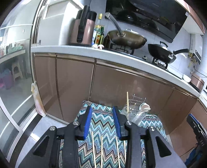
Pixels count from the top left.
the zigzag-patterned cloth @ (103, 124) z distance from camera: 39.7 cm
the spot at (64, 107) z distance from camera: 60.7 cm
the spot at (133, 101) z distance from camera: 47.7 cm
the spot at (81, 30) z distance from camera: 34.8 cm
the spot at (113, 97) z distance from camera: 48.5 cm
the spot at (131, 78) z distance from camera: 40.9 cm
